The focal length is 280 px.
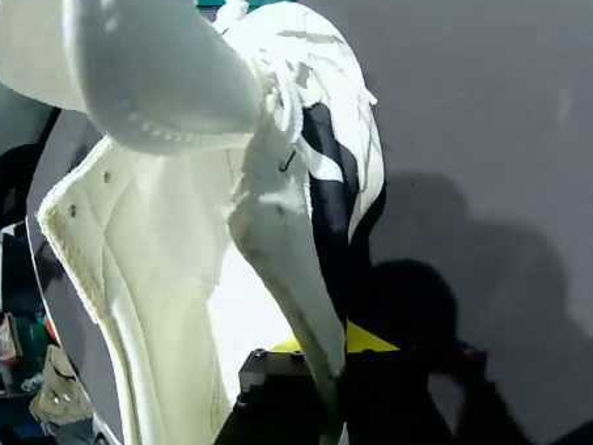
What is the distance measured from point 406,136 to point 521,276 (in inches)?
5.14

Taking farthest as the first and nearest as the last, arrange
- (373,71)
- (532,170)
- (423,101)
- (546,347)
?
(373,71) > (423,101) > (532,170) > (546,347)

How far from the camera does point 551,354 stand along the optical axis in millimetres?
115

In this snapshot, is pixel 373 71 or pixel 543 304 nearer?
pixel 543 304

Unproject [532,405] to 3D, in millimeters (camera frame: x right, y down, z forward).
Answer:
(163, 135, 111)

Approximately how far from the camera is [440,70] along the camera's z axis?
0.602ft

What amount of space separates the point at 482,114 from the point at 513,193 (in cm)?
6.6

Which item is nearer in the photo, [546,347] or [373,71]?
[546,347]

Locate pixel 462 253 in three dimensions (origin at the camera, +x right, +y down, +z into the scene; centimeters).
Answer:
(10.7, 2.0, 15.6)

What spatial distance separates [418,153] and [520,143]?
8.4 cm

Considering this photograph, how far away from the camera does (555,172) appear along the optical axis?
0.446ft

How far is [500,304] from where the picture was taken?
0.14m

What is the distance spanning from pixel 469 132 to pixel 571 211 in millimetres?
102

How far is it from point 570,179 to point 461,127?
0.327 ft

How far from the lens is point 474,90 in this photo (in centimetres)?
17.0

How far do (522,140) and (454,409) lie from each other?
204 mm

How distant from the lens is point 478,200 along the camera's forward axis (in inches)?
6.21

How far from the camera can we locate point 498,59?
165 millimetres

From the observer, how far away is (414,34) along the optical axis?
198 millimetres

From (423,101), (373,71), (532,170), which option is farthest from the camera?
(373,71)

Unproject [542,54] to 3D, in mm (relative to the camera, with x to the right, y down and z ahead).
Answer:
(228, -166, 147)

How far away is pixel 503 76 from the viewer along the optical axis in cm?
16.2

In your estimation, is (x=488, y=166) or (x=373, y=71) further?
(x=373, y=71)
